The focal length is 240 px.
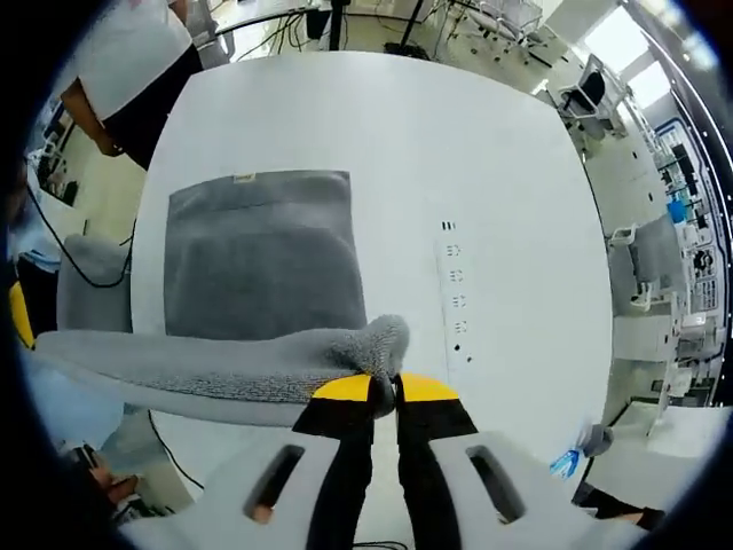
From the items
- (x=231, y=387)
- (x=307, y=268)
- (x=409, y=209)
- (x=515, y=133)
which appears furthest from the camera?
(x=515, y=133)

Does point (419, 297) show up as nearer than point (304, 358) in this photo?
No

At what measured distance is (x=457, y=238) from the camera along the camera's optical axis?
1.283ft

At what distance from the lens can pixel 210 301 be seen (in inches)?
11.79

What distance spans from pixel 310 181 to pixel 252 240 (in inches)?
5.05

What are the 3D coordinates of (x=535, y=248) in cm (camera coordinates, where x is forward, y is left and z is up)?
(42.5, -33.2, 4.1)

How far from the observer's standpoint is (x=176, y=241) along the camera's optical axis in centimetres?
30.2

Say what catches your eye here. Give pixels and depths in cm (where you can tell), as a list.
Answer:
- grey towel (258, 264): 32.3 cm
- white table (457, 150): 42.3 cm
- person (126, 57)
- white power strip (456, 300): 37.4 cm

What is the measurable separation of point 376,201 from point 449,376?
0.307 metres

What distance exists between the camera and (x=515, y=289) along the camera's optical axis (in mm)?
401

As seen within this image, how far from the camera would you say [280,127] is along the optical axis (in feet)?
1.190

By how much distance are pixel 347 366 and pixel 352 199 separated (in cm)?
29.2

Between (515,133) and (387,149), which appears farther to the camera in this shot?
(515,133)

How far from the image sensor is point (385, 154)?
391 mm

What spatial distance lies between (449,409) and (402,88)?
0.571m

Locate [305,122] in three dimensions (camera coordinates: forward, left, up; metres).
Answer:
(0.373, 0.129, 0.267)

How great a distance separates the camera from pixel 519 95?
522 mm

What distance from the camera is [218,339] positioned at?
0.293 metres
